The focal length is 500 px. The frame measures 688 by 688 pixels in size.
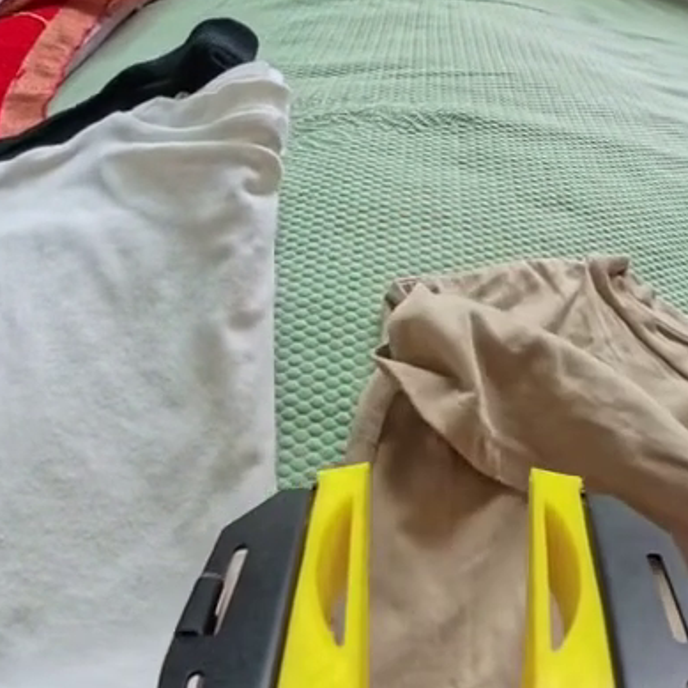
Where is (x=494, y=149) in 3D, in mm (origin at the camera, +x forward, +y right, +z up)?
(399, 115, 166)

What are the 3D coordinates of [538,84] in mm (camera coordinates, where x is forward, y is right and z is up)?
(491, 187, 291)

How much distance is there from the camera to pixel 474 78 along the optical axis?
1.581 feet

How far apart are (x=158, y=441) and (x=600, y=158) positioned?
42.3 cm

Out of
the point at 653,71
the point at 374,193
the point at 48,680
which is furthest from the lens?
the point at 653,71

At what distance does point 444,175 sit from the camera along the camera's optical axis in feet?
1.232

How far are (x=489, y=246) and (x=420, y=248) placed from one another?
0.047 metres

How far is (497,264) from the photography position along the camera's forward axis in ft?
1.044

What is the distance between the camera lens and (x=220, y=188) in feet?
0.762

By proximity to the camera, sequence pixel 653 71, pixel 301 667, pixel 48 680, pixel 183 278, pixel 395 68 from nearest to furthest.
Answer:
pixel 301 667 → pixel 48 680 → pixel 183 278 → pixel 395 68 → pixel 653 71

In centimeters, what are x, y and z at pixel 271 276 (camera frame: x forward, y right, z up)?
(23.4, -3.3, 3.1)

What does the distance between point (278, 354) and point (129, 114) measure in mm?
177

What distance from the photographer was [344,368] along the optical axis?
27.1 cm

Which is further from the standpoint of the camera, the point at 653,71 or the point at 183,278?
the point at 653,71

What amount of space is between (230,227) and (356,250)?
109 mm

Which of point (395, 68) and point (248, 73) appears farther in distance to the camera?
point (395, 68)

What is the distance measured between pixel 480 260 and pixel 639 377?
0.410 ft

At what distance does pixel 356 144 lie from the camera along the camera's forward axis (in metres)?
0.394

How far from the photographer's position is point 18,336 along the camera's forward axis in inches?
8.54

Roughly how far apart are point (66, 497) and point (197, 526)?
5.9cm

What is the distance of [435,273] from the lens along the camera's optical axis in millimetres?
310

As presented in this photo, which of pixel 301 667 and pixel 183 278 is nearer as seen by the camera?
pixel 301 667

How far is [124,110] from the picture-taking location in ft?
0.995
